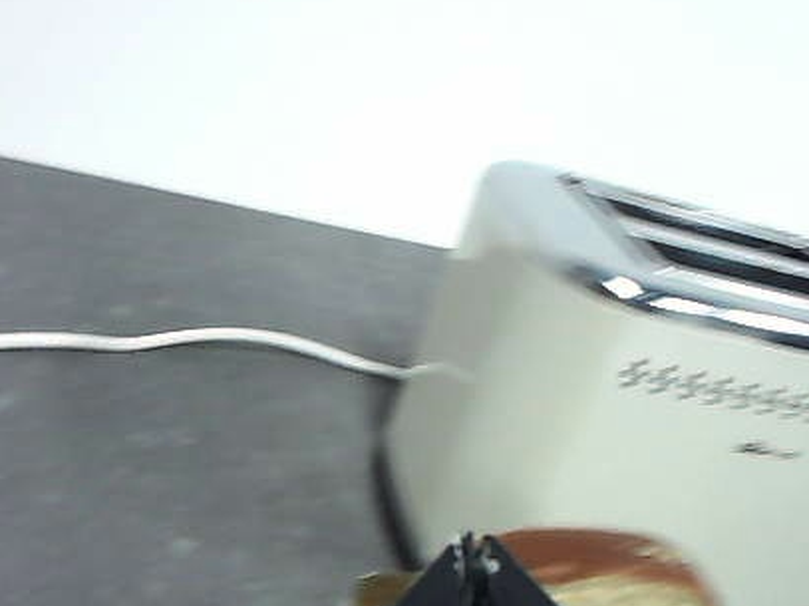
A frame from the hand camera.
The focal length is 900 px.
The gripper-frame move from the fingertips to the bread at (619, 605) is 3.9 cm to the right, 7.0 cm down and 9.3 cm forward.
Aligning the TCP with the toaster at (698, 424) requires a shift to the right.
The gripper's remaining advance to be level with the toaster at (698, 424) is 22.5 cm.
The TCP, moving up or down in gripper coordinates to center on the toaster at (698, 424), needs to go 7.3 cm down.
